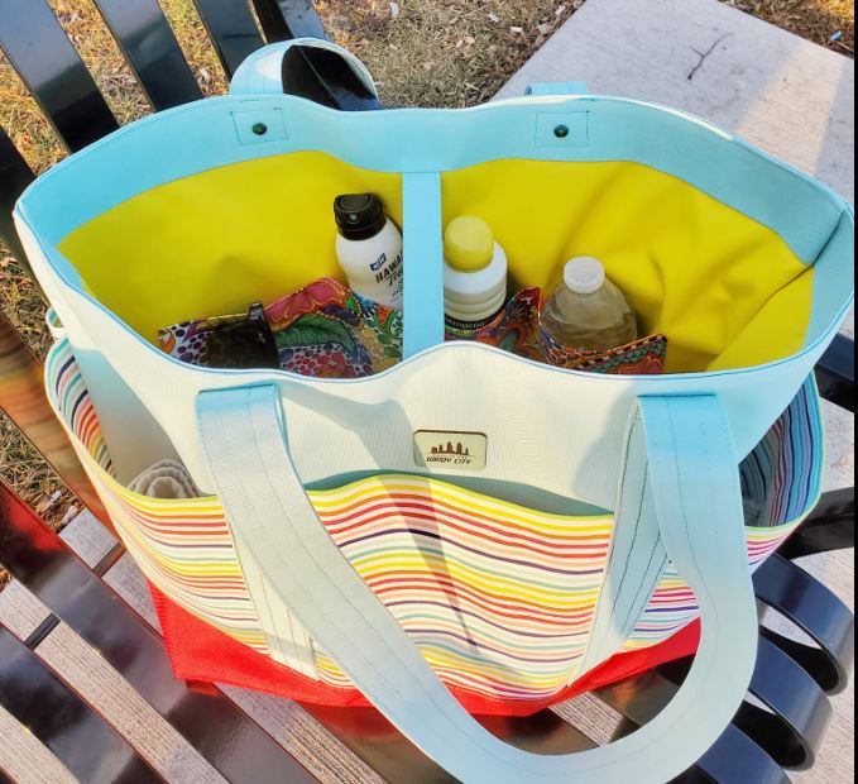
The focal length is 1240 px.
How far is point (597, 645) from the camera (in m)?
0.87
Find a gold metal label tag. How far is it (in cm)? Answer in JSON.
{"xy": [451, 449], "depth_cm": 79.5}
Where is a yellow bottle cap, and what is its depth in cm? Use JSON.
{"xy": [469, 244], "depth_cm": 88.9}
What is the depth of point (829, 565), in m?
1.22
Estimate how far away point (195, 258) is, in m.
0.94
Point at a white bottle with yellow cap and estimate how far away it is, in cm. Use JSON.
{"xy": [473, 275], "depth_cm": 90.7}
